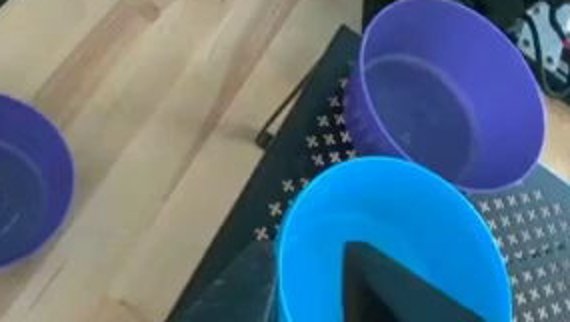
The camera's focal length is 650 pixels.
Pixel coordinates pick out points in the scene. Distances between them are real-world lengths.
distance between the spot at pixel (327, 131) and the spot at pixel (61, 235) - 20 cm
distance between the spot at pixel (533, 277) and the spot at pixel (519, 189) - 6 cm
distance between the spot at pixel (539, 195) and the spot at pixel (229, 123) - 24 cm
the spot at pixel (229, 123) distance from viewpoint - 53 cm
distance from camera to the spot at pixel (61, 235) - 44 cm
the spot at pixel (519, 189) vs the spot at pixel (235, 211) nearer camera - The spot at pixel (235, 211)
